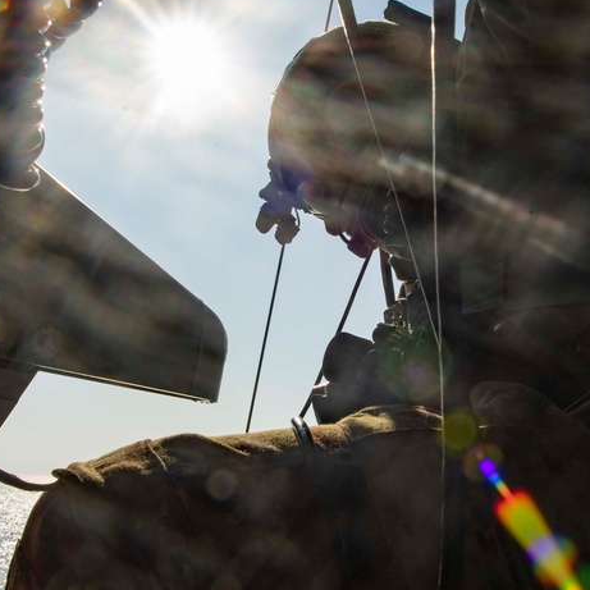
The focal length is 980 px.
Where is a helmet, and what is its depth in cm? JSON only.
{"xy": [352, 128], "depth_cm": 114.9}
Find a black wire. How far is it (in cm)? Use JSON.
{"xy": [265, 335], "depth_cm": 144.4}
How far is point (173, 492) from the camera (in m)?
0.644
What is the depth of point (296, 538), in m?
0.650
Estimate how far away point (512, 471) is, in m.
0.705
